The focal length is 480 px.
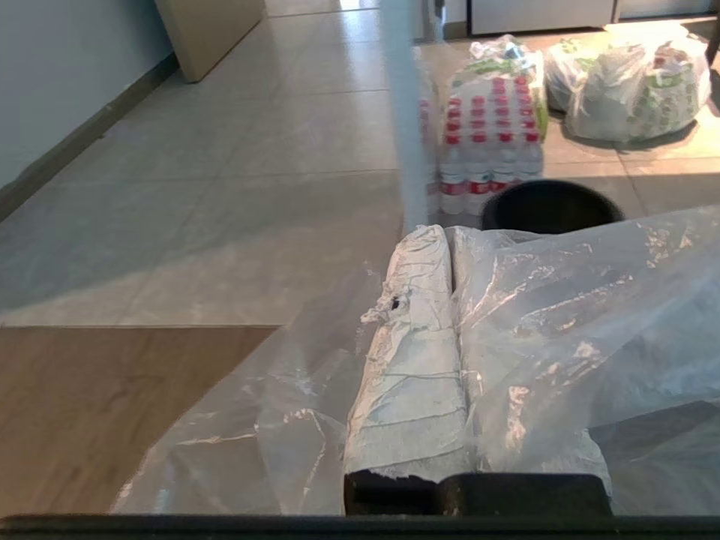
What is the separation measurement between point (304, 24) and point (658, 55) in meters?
2.046

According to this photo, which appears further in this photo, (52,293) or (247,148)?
(247,148)

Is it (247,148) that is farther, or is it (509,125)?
(247,148)

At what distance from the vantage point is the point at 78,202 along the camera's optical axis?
5.147 ft

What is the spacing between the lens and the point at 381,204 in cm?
132.3

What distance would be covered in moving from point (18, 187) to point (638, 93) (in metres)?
1.865

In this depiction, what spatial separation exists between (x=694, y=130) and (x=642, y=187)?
15.09 inches

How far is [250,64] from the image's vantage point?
235.7 cm

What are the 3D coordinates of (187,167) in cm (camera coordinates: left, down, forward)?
(55.8, -33.4, 164.4)

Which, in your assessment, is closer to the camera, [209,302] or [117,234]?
[209,302]

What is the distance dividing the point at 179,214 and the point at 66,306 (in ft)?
1.242

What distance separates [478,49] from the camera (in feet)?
5.977

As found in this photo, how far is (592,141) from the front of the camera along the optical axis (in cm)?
142.0

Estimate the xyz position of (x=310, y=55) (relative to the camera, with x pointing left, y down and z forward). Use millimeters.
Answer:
(234, -1023, 2344)

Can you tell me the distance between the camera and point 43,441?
3.021 feet

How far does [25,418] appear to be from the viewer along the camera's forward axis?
966mm

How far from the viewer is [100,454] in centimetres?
88.2
